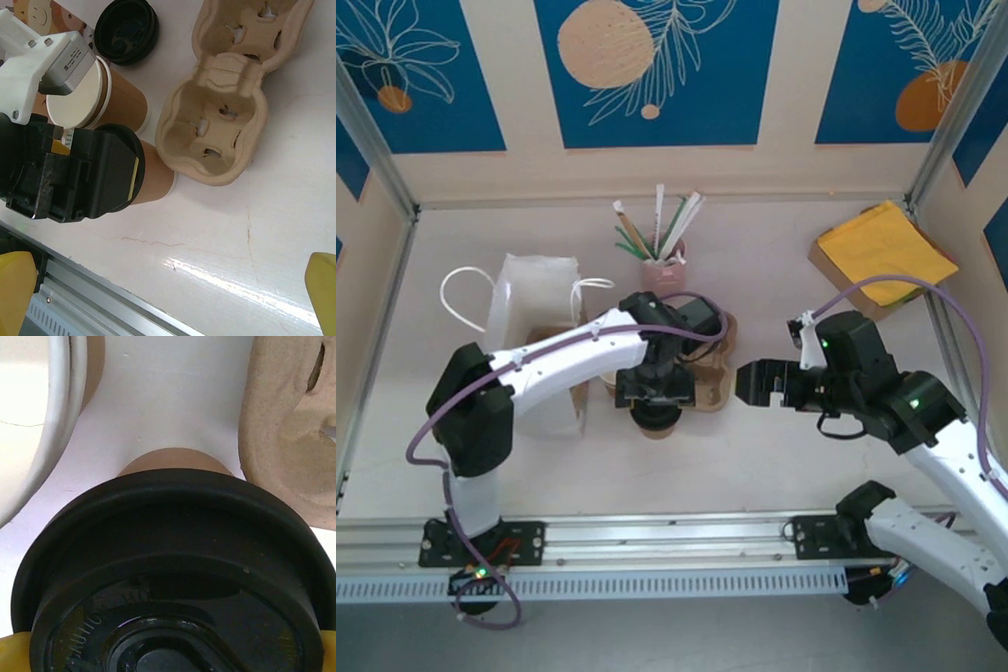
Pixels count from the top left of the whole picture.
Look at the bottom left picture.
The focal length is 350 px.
Can you tell me the distance from the gripper's fingers to the takeout coffee at [177, 547]? around 39 mm
